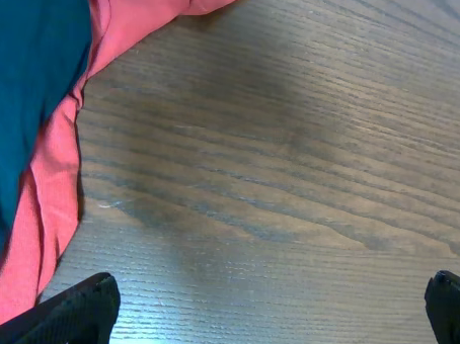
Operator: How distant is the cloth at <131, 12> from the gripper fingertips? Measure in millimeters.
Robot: 202 mm
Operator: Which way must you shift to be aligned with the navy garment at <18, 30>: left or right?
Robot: Left
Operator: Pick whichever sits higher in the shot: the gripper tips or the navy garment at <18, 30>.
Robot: The navy garment at <18, 30>
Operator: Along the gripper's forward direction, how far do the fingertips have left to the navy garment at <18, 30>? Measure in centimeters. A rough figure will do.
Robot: 12 cm
